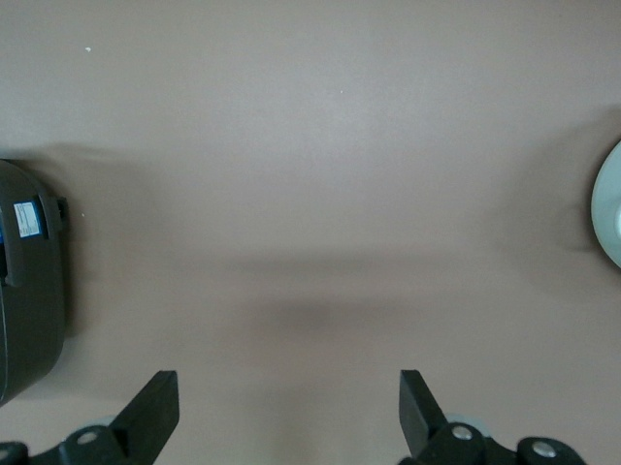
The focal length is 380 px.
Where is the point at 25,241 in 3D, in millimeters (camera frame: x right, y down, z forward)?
(-370, 6, 479)

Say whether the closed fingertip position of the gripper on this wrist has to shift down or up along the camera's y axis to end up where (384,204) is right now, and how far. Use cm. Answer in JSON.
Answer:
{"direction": "up", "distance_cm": 10.9}

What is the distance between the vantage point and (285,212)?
561mm

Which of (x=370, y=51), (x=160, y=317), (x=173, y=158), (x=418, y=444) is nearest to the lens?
(x=418, y=444)

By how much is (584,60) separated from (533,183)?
6.78 inches

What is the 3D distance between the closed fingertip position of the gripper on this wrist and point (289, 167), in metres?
0.419

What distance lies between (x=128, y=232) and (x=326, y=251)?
1.011ft

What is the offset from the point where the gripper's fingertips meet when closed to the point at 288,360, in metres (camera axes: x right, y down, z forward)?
(-0.030, 0.138, 0.439)

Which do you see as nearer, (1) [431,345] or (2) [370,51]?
(2) [370,51]

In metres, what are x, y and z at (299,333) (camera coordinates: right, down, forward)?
(-0.022, 0.154, 0.594)

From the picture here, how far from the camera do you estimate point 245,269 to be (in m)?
0.581

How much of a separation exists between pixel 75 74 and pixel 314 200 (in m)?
0.395

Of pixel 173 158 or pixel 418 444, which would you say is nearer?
pixel 418 444

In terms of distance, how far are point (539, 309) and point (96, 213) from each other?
2.281 ft

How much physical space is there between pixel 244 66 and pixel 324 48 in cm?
11.5

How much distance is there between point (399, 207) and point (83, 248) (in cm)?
49.4

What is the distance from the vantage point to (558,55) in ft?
1.650

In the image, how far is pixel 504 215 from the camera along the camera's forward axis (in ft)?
1.786

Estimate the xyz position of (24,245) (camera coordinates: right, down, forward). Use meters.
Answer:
(-0.370, 0.011, 0.477)

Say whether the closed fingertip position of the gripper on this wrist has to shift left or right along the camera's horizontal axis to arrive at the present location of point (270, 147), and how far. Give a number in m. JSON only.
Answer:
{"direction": "left", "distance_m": 0.052}

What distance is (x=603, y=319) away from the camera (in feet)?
1.845

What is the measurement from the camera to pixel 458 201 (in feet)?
1.788

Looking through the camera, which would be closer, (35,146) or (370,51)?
(370,51)

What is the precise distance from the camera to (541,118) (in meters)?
0.518

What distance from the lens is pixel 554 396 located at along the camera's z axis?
0.588 meters

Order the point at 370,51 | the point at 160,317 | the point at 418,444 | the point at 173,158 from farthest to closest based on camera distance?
the point at 160,317, the point at 173,158, the point at 370,51, the point at 418,444

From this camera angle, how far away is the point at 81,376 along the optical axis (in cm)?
63.0
